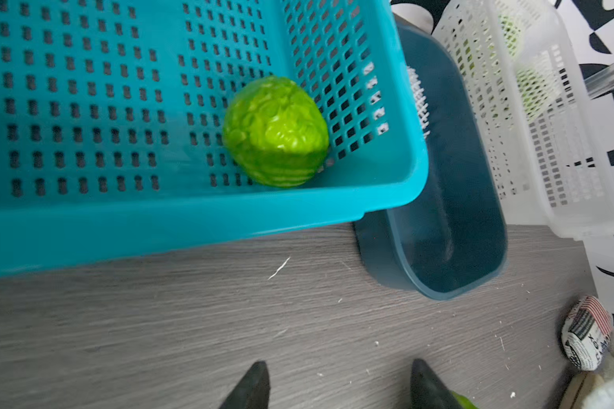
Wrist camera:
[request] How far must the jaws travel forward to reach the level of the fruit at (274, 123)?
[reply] 0.106 m
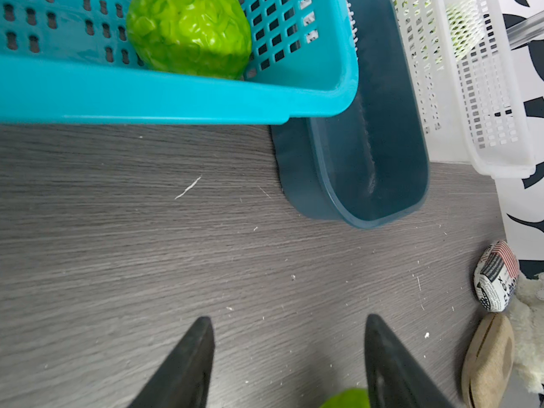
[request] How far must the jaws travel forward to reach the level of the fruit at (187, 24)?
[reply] 0.106 m
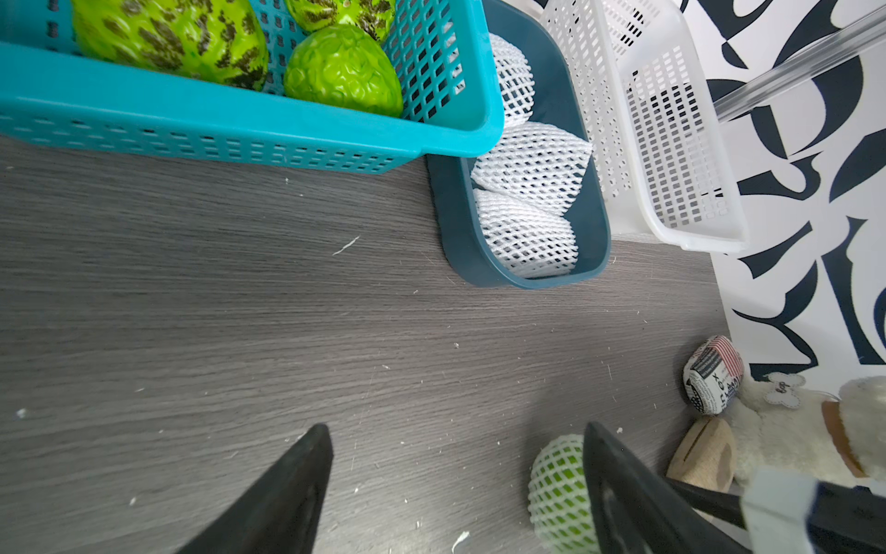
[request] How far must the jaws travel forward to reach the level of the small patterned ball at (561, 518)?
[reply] 0.055 m
